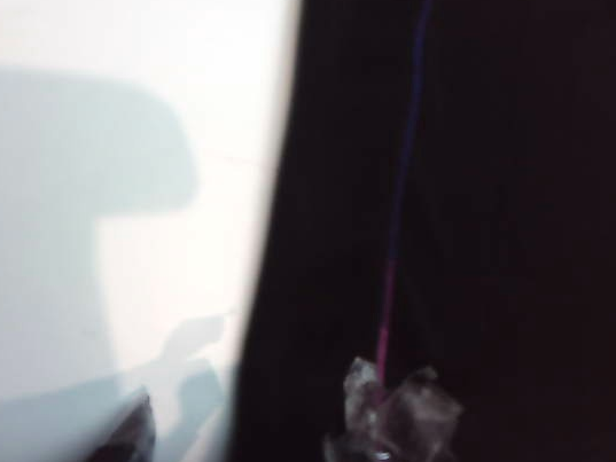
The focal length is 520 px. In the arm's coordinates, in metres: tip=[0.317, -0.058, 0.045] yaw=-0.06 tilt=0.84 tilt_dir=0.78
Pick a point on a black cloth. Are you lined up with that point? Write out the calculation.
Black cloth: at (522, 300)
Where the gripper would land if lowered vertically: (184, 394)
Gap right in the picture ≈ 0.135 m
Gap up in the picture ≈ 0.015 m
Picture right, in the arm's axes = (cos(yaw), sin(yaw)) = (cos(-0.06), sin(-0.06)) = (0.998, -0.060)
Picture up, in the arm's axes = (-sin(yaw), cos(yaw)) = (0.060, 0.998)
Move = gap right × picture right + gap up × picture up = 0.135 × (0.998, -0.060) + 0.015 × (0.060, 0.998) = (0.136, 0.007) m
Target = tip + move = (0.317, -0.058) + (0.136, 0.007) = (0.453, -0.051) m
Length of the move = √(0.136² + 0.007²) = 0.136 m
Lined up (within 0.02 m)? 0.136 ≥ 0.02, so no
